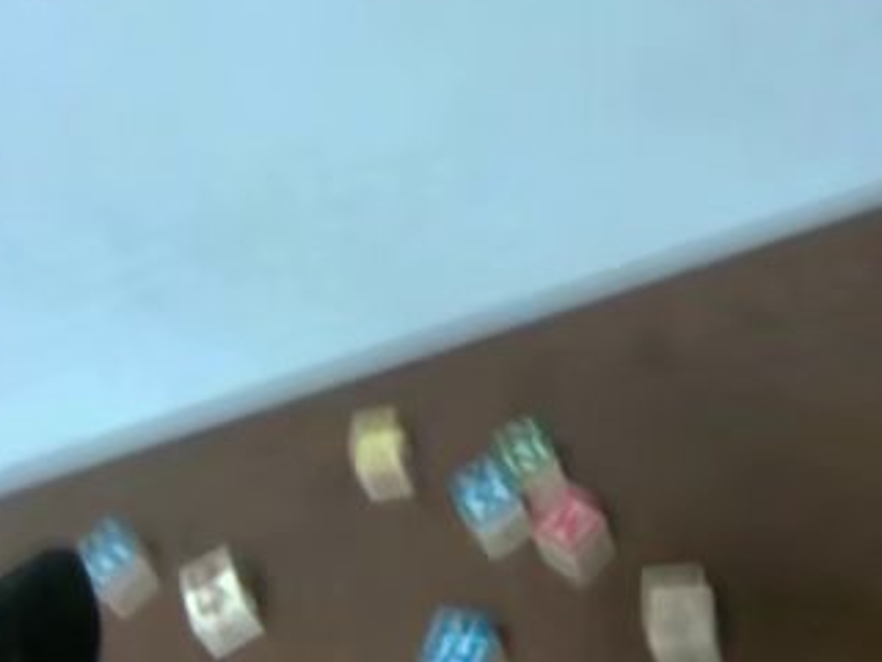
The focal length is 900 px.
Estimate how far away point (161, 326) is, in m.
0.630
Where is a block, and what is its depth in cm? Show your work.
Pixel: (216, 597)
Edge pixels: (196, 562), (238, 646)
Size in pixels = √((238 - 196)² + (646 - 562)²) = 94 px
True size ≈ 5.6 cm
Distance from the camera = focal length × true size / size in pixels = 900 × 5.6 / 94 = 53.6 cm
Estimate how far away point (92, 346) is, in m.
0.629
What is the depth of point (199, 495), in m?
0.611
